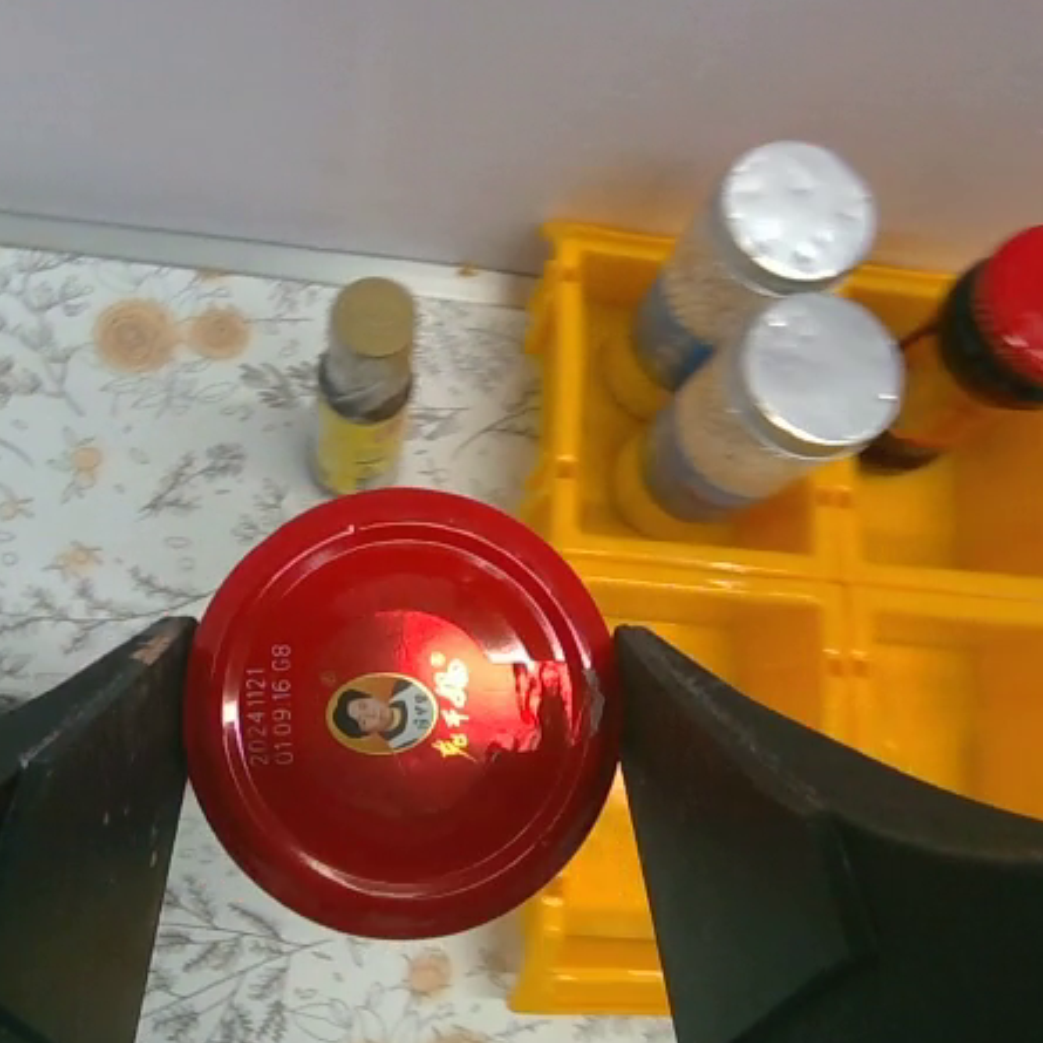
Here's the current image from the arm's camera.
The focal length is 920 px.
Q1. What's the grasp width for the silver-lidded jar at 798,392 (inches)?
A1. 2.0 in

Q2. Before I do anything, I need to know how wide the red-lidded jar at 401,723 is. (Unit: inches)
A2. 2.4 in

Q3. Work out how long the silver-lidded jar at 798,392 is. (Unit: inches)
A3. 4.6 in

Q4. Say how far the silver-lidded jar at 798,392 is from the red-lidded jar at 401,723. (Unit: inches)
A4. 9.2 in

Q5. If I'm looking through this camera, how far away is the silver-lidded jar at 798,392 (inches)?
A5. 12.1 in

